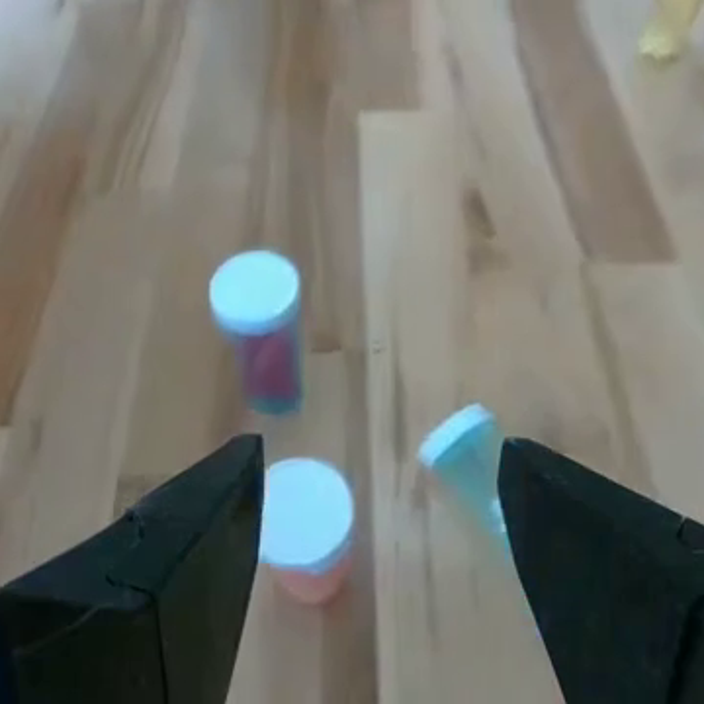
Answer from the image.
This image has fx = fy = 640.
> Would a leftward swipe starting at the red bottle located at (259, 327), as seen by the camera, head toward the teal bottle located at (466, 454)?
no
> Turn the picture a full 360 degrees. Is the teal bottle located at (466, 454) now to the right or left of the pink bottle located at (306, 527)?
right
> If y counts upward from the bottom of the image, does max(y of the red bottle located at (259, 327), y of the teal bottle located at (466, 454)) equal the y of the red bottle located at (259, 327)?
yes
